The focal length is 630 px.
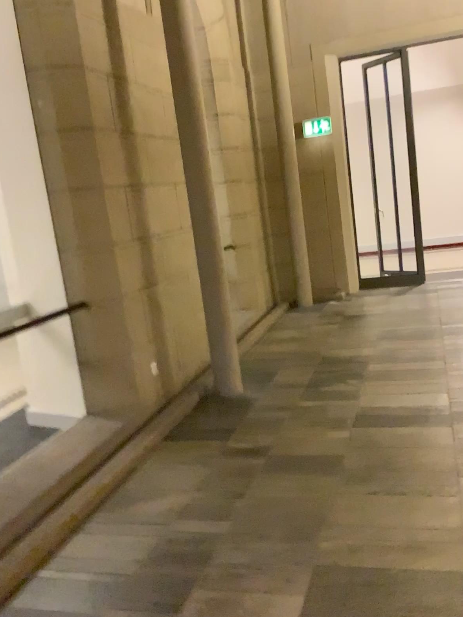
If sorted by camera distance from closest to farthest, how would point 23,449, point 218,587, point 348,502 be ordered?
point 218,587 → point 348,502 → point 23,449

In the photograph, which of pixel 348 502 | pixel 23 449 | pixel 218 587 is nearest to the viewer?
pixel 218 587

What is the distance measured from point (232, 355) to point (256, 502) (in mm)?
1912

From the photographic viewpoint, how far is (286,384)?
4.94 metres

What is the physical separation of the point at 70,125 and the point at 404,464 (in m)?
2.96

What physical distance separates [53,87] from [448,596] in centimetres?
364

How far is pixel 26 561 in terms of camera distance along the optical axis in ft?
9.28

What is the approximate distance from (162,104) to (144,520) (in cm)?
310

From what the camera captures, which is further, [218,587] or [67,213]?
[67,213]

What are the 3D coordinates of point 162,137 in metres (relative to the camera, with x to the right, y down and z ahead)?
(-0.54, -1.33, 4.91)

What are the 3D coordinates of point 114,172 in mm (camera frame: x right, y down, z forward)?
(-821, -960, 4473)

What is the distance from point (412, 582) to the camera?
2.41m

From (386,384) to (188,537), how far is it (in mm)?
2207

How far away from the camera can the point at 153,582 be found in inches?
104

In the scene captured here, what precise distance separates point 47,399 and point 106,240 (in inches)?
51.5

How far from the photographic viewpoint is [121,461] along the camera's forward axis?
3.79m

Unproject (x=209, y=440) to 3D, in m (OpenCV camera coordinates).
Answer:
(-0.14, 0.85, 4.07)

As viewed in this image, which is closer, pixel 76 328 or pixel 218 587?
pixel 218 587

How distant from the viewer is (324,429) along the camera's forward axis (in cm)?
399

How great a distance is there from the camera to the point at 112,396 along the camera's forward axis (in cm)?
455

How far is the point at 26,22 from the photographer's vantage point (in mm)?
4034

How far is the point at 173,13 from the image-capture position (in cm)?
447
